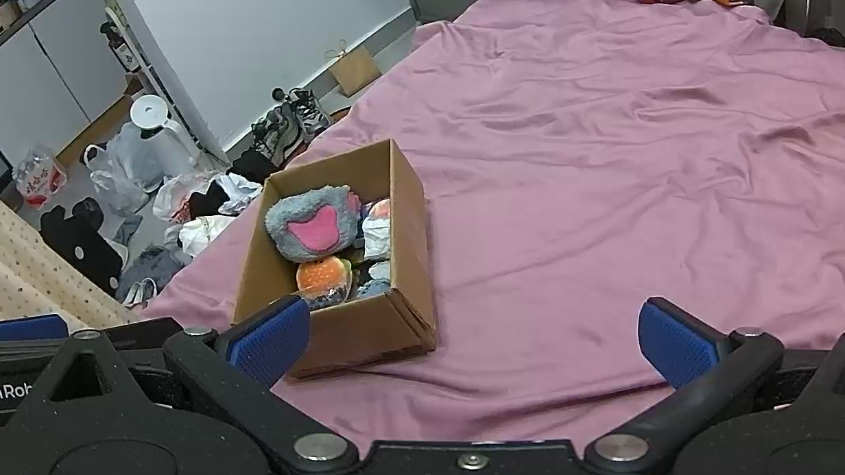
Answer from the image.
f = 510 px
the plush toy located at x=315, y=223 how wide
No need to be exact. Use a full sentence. In reality, the plush toy located at x=315, y=223 is 6 cm wide.
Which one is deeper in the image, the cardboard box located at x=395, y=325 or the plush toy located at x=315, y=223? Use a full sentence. Checking the plush toy located at x=315, y=223 against the cardboard box located at x=395, y=325, the farther from the camera turns out to be the plush toy.
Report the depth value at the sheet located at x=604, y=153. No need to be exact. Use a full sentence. The camera sees the sheet located at x=604, y=153 at a depth of 53 cm.
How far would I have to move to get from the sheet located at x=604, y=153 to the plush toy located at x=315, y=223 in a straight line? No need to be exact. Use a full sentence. The sheet located at x=604, y=153 and the plush toy located at x=315, y=223 are 30 cm apart.
